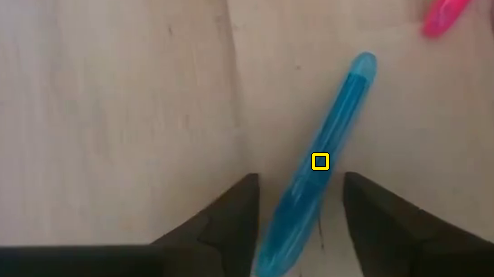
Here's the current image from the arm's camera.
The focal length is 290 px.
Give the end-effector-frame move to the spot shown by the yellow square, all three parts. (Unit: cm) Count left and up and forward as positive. [-1, 1, 0]
